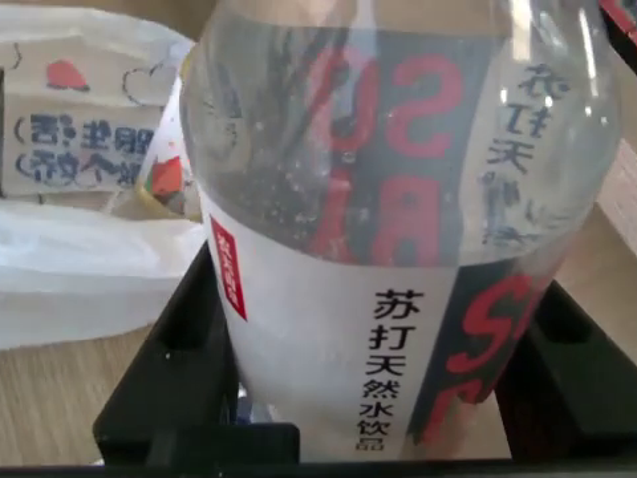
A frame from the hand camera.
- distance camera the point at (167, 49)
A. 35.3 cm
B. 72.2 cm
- A
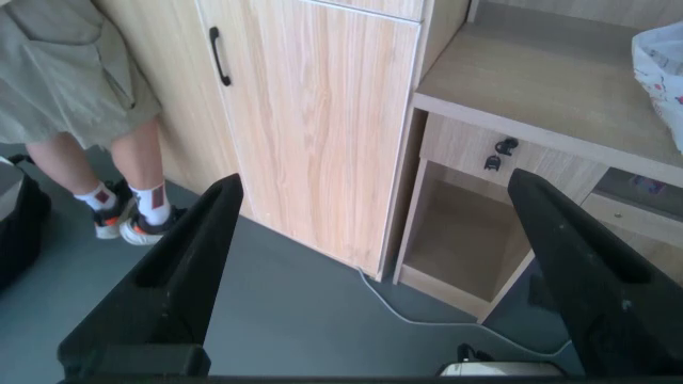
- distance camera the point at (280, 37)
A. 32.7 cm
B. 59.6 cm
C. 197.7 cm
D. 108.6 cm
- B
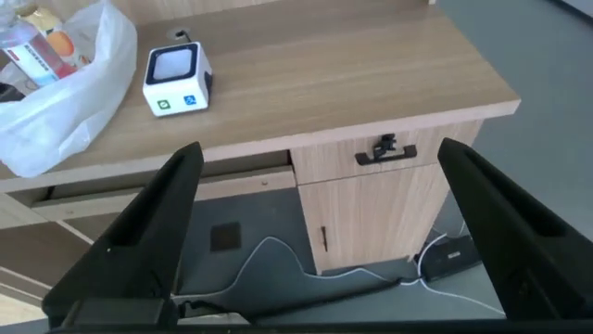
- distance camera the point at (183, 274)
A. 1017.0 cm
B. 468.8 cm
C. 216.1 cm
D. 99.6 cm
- D
